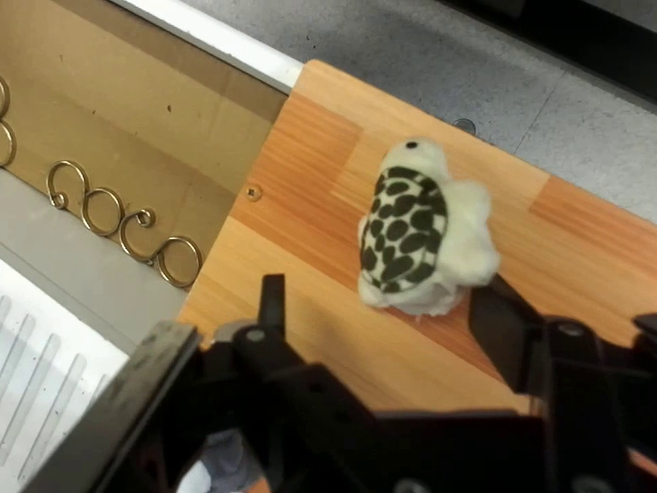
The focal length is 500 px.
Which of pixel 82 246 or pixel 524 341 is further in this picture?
pixel 82 246

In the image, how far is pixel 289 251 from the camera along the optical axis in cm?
23.2

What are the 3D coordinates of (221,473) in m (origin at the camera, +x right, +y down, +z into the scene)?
(-0.044, 0.093, 0.203)

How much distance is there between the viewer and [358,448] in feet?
0.253

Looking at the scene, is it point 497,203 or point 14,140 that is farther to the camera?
point 14,140

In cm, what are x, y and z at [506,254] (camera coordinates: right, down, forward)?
(7.2, 0.3, 21.0)

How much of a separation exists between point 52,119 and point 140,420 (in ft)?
1.136

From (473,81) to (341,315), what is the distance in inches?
25.99

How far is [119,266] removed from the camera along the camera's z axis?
1.093 ft

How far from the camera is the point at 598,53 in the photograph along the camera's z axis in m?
0.716

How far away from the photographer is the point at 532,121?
0.770m

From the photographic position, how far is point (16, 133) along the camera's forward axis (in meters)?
0.372

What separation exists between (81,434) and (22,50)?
0.379 meters

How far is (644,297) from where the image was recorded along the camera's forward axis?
19.9 cm

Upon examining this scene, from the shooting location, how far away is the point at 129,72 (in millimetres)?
340

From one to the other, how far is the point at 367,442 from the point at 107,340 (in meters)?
0.201

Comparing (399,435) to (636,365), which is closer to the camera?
(399,435)
